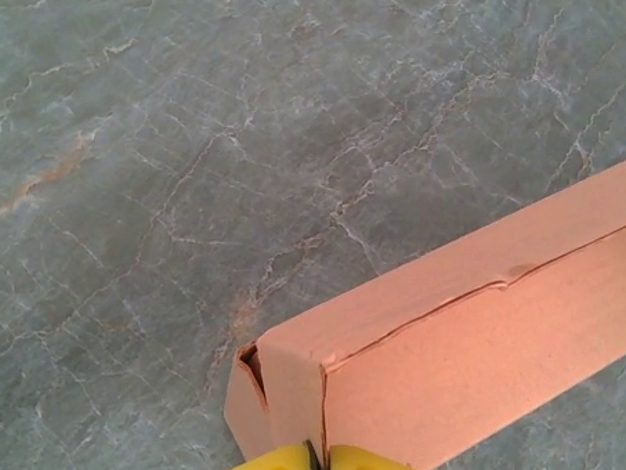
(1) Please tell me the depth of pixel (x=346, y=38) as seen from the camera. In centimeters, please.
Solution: 28.6
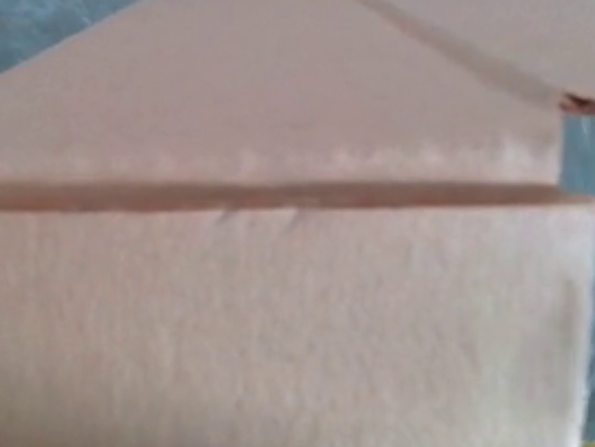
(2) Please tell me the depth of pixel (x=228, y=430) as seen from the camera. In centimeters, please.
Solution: 5.0
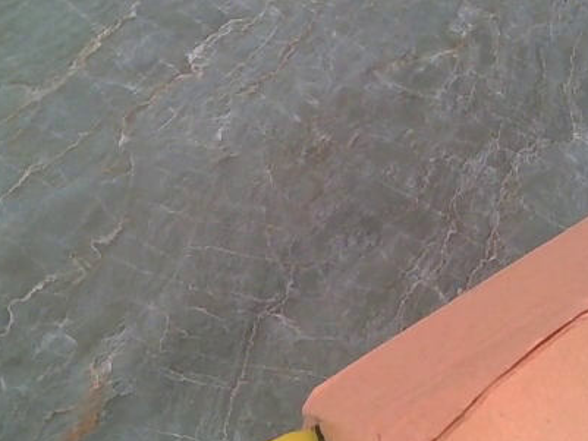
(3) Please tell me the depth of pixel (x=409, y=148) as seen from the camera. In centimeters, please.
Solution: 25.4
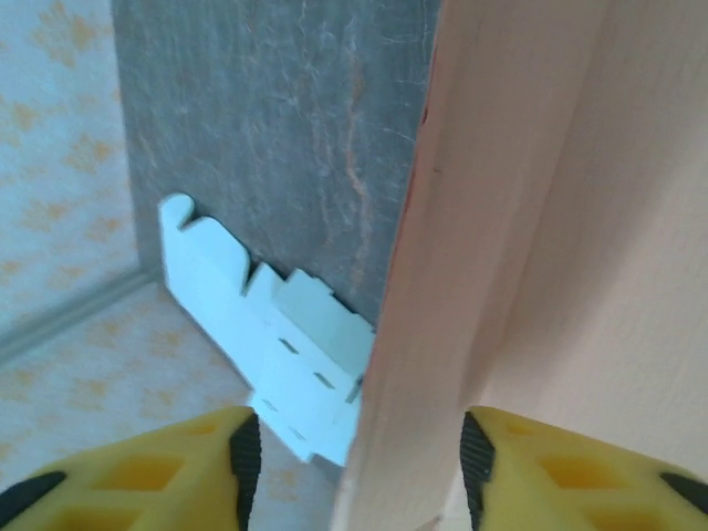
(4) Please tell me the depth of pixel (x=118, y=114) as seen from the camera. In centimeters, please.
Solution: 45.5
